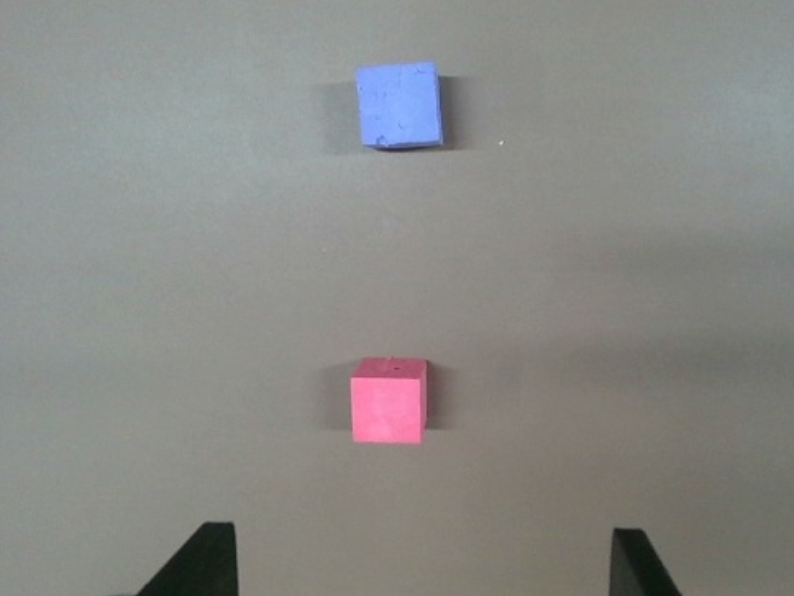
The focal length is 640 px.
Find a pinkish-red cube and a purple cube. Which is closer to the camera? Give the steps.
Pinkish-red cube: at (387, 401), depth ~ 54.4 cm
Purple cube: at (401, 104), depth ~ 49.0 cm
Comparison: 49.0 < 54.4
Answer: purple cube
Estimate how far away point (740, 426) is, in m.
0.604
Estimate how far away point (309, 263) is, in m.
0.578
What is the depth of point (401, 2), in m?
0.528
